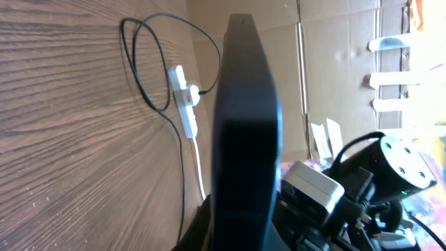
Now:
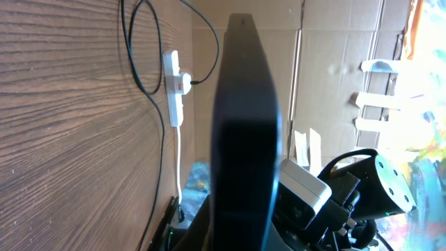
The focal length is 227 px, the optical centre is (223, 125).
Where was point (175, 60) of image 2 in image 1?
[180, 74]
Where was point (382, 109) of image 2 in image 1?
[400, 86]
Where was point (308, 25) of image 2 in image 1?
[306, 16]
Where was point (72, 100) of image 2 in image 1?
[89, 127]
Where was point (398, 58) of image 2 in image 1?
[408, 31]
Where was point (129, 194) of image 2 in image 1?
[156, 208]
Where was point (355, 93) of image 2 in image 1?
[367, 75]
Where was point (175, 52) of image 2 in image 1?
[179, 67]
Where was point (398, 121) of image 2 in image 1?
[419, 96]
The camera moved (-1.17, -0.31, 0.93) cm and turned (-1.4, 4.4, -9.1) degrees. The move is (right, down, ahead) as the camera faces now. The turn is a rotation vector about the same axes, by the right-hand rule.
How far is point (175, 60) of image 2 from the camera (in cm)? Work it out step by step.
Match in image 1: (180, 74)
Lens distortion: small
Corrected for the turn = (180, 74) rotated by (1.4, -4.4, 9.1) degrees = (171, 60)
Shift in x = 171 − 175 = -4 px, too small to triangulate
Depth ≈ 57.9 cm
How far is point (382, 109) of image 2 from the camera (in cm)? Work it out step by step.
Match in image 1: (400, 86)
Lens distortion: small
Corrected for the turn = (400, 86) rotated by (1.4, -4.4, 9.1) degrees = (378, 108)
Shift in x = 378 − 382 = -4 px, too small to triangulate
Depth ≈ 97.6 cm
